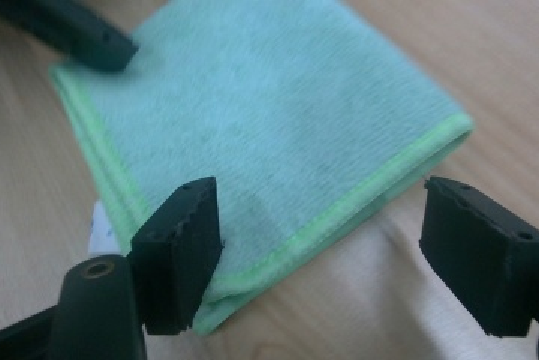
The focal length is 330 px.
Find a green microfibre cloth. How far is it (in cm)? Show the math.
Pixel: (268, 98)
Opposite edges: (109, 215), (371, 28)
Size in the image = sqrt((371 - 109)^2 + (215 - 28)^2) = 322 px
Real size: about 13.2 cm
Depth = focal length * real size / size in the image = 330 * 13.2 / 322 = 13.5 cm
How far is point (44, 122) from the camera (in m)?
0.152
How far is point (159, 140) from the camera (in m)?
0.128
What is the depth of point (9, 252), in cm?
12.7
